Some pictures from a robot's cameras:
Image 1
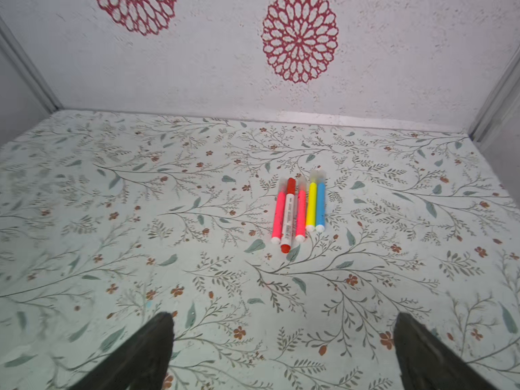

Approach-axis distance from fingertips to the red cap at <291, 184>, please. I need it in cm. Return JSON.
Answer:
{"estimate_cm": 32.7}
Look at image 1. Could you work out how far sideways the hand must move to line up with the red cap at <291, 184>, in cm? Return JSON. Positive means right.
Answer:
{"right_cm": 1.7}
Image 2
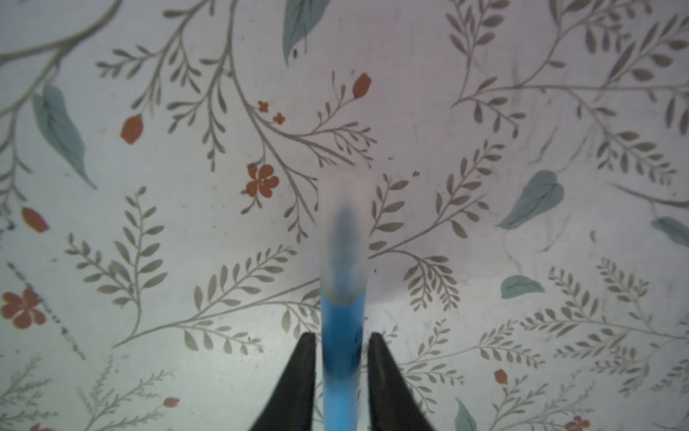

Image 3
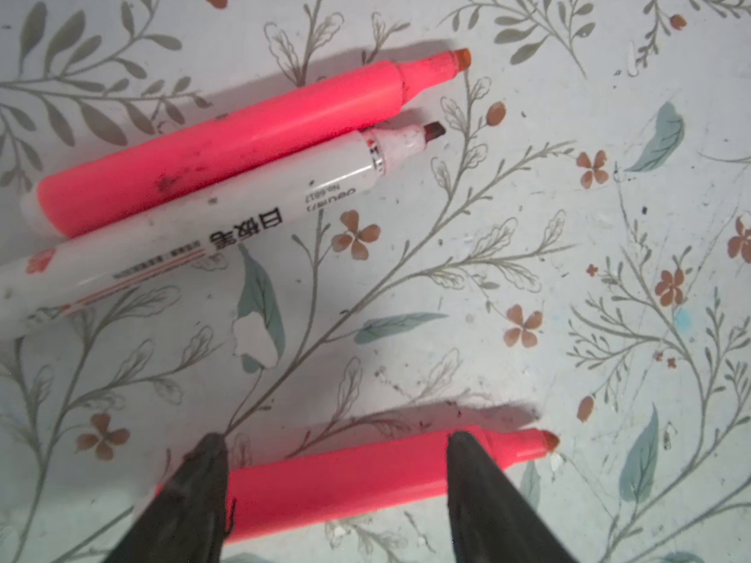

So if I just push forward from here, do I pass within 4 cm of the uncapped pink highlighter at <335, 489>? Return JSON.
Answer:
{"estimate": true}
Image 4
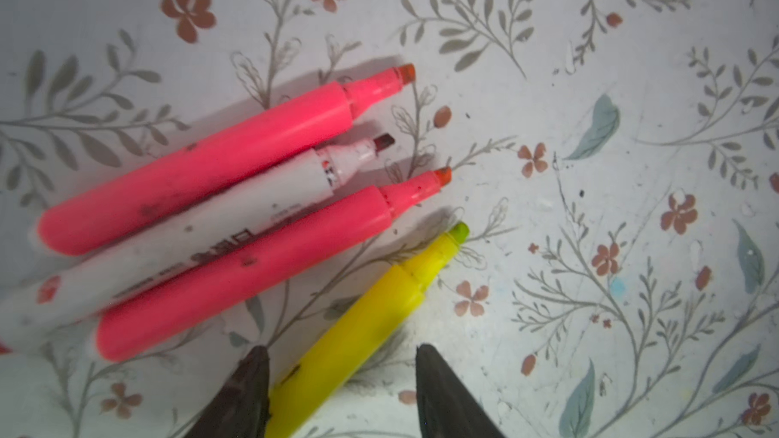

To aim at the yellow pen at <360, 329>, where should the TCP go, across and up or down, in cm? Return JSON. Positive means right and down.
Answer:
{"right_cm": 0.5, "down_cm": -1.2}
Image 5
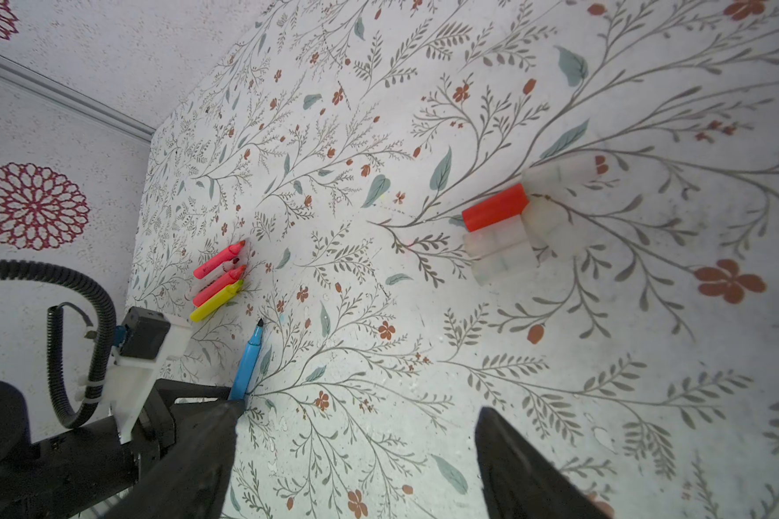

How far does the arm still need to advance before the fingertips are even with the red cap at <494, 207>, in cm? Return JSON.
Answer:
{"estimate_cm": 11.7}
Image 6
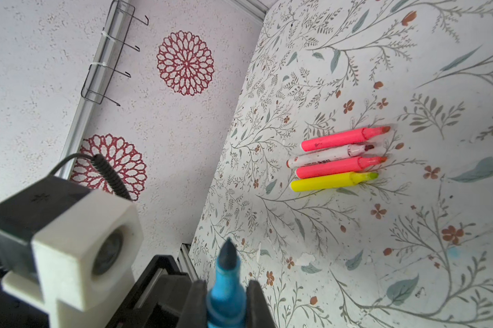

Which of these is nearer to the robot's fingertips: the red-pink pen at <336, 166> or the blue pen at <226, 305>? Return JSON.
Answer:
{"estimate": "blue pen"}
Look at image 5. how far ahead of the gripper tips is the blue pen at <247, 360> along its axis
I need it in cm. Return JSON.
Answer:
{"estimate_cm": 17.7}
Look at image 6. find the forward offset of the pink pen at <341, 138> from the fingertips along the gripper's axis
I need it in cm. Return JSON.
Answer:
{"estimate_cm": 19.9}
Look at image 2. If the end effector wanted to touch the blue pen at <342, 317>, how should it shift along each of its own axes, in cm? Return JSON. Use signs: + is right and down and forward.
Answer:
{"right_cm": 0.1, "down_cm": -1.4, "forward_cm": 0.1}
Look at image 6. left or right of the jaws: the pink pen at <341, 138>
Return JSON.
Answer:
{"estimate": "right"}
